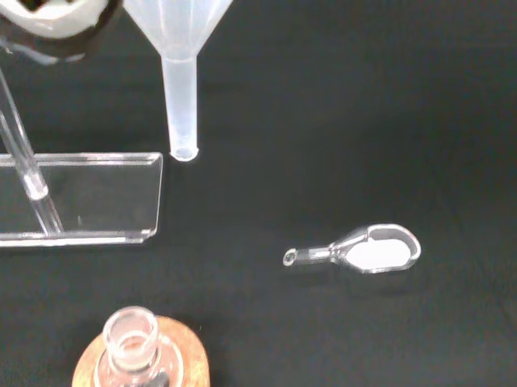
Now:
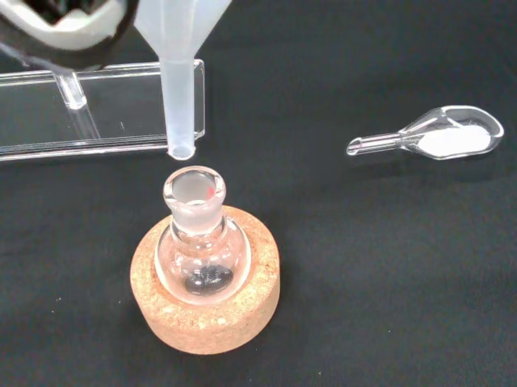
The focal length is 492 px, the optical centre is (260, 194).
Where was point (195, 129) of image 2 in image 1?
[148, 227]
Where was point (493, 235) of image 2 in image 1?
[403, 353]
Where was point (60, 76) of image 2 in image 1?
[25, 172]
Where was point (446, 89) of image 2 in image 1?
[379, 200]
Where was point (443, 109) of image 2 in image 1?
[369, 228]
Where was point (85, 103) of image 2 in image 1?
[46, 193]
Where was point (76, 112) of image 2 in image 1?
[37, 202]
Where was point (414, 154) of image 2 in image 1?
[342, 267]
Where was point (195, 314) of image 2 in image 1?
out of view
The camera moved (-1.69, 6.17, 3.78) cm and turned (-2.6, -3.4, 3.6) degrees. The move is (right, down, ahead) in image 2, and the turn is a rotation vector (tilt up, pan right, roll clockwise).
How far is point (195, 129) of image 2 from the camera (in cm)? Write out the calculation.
Same point in image 1: (148, 227)
Lens distortion: small
Corrected for the turn = (148, 227) rotated by (2.6, 3.4, -3.6) degrees = (180, 210)
Shift in y = 210 - 129 = 81 px
Pixels from centre = 210 - 194 = 16 px
Depth = (focal length · move down - pixels from centre · move ahead) / shift = (492 · 6.17 - 16 · 3.78) / 81 = (3035.64 - 60.48) / 81 = 2975.16 / 81 = 36.7 cm
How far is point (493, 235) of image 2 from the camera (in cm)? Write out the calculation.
Same point in image 1: (403, 353)
Lens distortion: small
Corrected for the turn = (403, 353) rotated by (2.6, 3.4, -3.6) degrees = (442, 321)
Shift in y = 321 - 235 = 86 px
Pixels from centre = 321 - 194 = 127 px
Depth = (focal length · move down - pixels from centre · move ahead) / shift = (492 · 6.17 - 127 · 3.78) / 86 = (3035.64 - 480.06) / 86 = 2555.58 / 86 = 29.7 cm
